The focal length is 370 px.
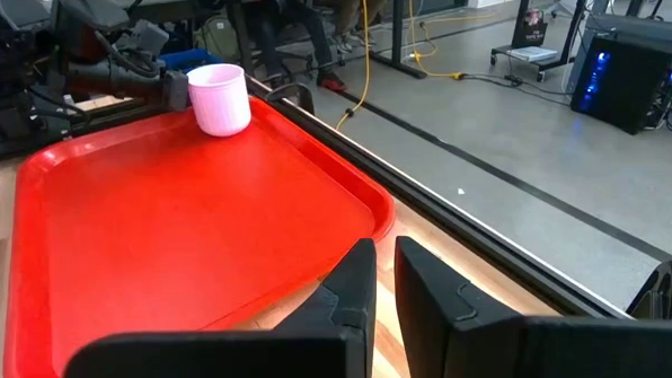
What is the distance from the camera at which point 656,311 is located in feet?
0.899

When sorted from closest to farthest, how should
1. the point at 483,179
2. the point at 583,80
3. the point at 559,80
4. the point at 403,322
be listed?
the point at 403,322 → the point at 483,179 → the point at 583,80 → the point at 559,80

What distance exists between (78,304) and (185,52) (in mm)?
3272

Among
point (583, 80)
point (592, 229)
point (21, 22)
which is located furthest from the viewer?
point (583, 80)

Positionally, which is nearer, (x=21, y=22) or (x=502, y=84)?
(x=21, y=22)

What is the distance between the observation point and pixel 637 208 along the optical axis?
170.1cm

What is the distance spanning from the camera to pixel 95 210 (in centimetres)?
45.1

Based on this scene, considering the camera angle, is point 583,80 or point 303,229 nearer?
point 303,229

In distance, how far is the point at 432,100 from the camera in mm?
2811

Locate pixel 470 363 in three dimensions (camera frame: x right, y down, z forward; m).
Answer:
(0.019, 0.025, 0.050)

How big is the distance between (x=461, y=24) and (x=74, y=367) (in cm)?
527.6

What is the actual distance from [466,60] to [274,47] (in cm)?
184.5

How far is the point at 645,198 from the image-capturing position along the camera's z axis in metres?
1.757

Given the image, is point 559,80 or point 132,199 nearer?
point 132,199

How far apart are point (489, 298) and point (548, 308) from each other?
29.5cm

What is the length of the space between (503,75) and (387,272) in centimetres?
330.7

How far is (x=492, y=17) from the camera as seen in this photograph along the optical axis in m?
4.661

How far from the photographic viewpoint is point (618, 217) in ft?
5.446

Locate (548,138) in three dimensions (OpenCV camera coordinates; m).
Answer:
(1.365, -0.326, 2.280)

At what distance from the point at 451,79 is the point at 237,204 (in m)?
3.093

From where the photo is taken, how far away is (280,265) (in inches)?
14.21

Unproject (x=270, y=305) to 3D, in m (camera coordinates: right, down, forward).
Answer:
(-0.054, 0.096, 0.304)

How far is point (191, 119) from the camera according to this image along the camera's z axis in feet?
2.062
